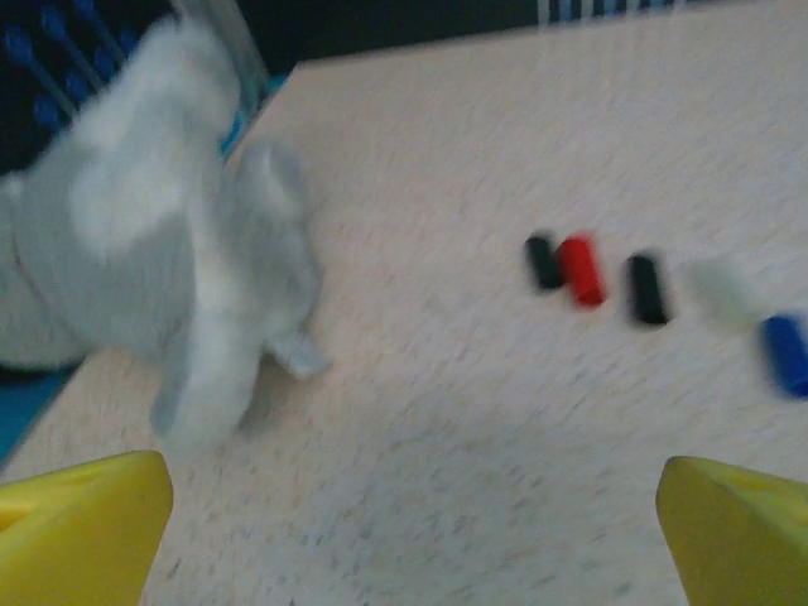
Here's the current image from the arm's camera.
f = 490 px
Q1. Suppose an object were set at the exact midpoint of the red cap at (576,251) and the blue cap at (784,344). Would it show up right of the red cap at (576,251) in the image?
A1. yes

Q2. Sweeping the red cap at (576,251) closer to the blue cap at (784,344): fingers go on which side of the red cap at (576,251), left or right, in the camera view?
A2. left

